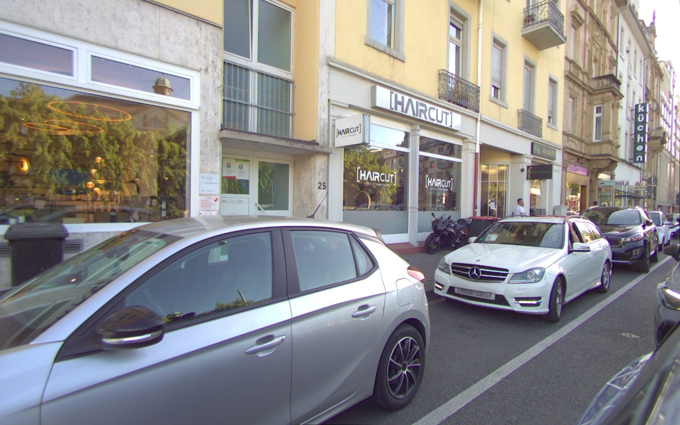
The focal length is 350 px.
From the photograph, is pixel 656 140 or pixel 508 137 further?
pixel 656 140

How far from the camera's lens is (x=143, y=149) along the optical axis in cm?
928

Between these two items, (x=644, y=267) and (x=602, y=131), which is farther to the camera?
(x=602, y=131)

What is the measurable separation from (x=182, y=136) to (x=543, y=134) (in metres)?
15.5

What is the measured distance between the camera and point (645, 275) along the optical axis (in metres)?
8.28

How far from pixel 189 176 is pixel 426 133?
23.7ft

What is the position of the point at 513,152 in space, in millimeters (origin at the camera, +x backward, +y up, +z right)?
(-15429, 2347, 7826)

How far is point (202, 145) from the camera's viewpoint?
6.07m

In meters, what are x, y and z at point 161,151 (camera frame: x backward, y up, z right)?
(-8.01, 1.26, -3.97)

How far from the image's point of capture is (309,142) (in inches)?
287

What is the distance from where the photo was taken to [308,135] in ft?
25.8

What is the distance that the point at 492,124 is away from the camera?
42.8ft

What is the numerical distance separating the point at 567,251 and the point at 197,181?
6.01 metres

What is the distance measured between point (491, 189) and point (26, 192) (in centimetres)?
1819

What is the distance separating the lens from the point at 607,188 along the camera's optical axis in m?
25.6

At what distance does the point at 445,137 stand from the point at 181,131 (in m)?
7.92

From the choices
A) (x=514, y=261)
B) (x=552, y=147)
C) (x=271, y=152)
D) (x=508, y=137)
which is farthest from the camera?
(x=552, y=147)

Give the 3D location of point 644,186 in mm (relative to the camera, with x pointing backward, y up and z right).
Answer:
(-30856, 1897, 27158)

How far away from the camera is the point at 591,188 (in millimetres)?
21349

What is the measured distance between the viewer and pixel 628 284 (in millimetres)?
7168

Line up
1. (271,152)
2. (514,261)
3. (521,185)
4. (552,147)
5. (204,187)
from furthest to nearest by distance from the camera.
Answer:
(552,147), (521,185), (271,152), (204,187), (514,261)

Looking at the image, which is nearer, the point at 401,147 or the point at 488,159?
the point at 401,147

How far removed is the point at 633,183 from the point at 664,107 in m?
17.0
